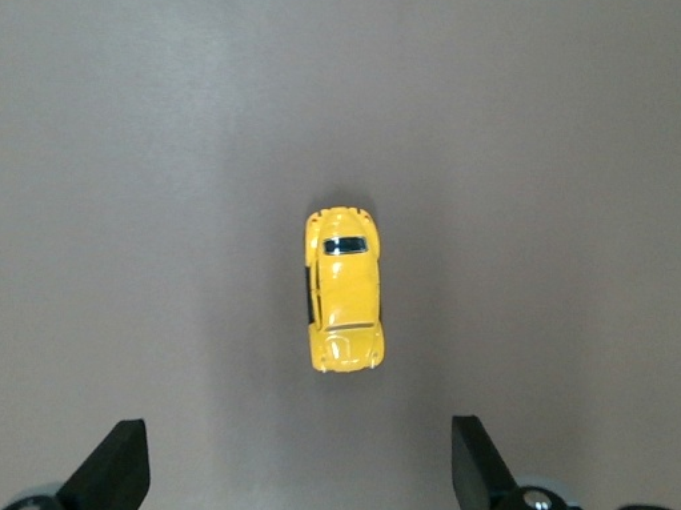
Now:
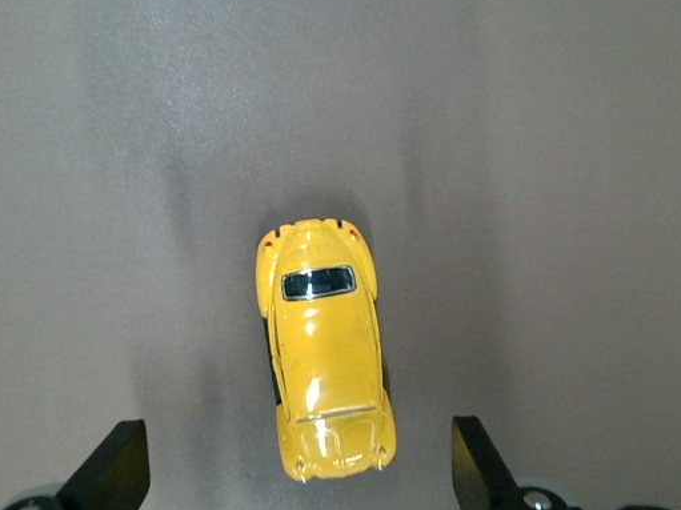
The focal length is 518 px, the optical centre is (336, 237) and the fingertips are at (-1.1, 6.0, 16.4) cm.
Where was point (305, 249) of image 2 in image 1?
[337, 225]
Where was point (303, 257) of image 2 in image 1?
[335, 230]
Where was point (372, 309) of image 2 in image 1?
[376, 265]
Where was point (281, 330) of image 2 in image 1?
[320, 273]
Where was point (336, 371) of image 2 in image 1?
[351, 301]
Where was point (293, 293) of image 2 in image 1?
[328, 251]
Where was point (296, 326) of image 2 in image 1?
[328, 272]
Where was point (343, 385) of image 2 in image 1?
[354, 309]
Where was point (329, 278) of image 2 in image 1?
[350, 243]
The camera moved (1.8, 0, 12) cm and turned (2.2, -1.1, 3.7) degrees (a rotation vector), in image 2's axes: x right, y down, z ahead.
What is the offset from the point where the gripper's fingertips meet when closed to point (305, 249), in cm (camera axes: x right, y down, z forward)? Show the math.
Match in image 1: (337, 225)
Lens distortion: small
With the camera's turn undone = (337, 225) rotated by (-2.2, 1.1, -3.7) degrees = (347, 245)
Disparity in x = 347 - 305 = 42 px
Pixels from centre = 347 - 336 = 11 px
Depth = (focal length · move right - pixels from centre · move ahead) / disparity = (518 · 1.8 - 11 · 12) / 42 = (932.4 - 132) / 42 = 800.4 / 42 = 19.1 cm
Right of the camera = (x - centre x) · depth / focal length = (305 - 336) · 19.1 / 518 = -1.1 cm
Down from the camera = (y - centre y) · depth / focal length = (249 - 237) · 19.1 / 518 = 0.4 cm
From the fingertips = (right, down, depth) - fingertips = (-1.1, 0.4, 19.1) - (-1.1, 6.0, 16.4) = (0.0, -5.6, 2.7) cm
Between the fingers? no
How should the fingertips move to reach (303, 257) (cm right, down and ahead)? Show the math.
Match in image 1: (335, 230)
Lens distortion: small
With the camera's turn undone = (335, 230) rotated by (-2.2, 1.1, -3.7) degrees = (345, 250)
Disparity in x = 345 - 303 = 42 px
Pixels from centre = 345 - 336 = 9 px
Depth = (focal length · move right - pixels from centre · move ahead) / disparity = (518 · 1.8 - 9 · 12) / 42 = (932.4 - 108) / 42 = 824.4 / 42 = 19.6 cm
Right of the camera = (x - centre x) · depth / focal length = (303 - 336) · 19.6 / 518 = -1.2 cm
Down from the camera = (y - centre y) · depth / focal length = (257 - 237) · 19.6 / 518 = 0.8 cm
From the fingertips = (right, down, depth) - fingertips = (-1.2, 0.8, 19.6) - (-1.1, 6.0, 16.4) = (-0.1, -5.2, 3.2) cm
Between the fingers? no
